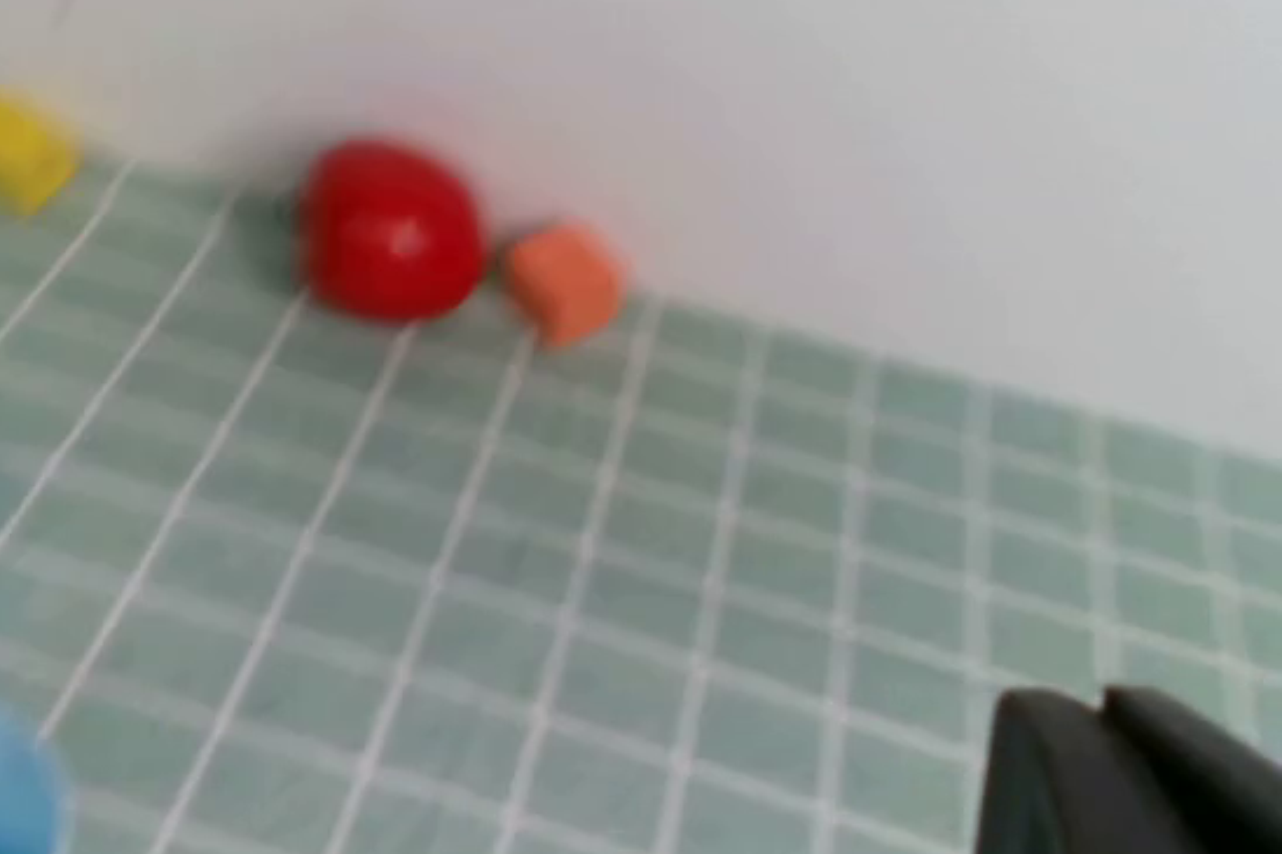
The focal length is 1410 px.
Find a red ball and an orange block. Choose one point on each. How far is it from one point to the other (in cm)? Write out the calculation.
Red ball: at (396, 249), depth ≈ 55.0 cm
Orange block: at (562, 267), depth ≈ 59.5 cm
Difference in the image plane ≈ 6.6 cm
Depth difference = 59.5 - 55.0 = 4.5 cm
Total distance = sqrt(difference in the image plane^2 + depth difference^2) = sqrt(6.6^2 + 4.5^2) = 8.0 cm
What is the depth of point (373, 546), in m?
0.519
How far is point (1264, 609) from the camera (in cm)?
57.0
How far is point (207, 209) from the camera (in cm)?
63.7
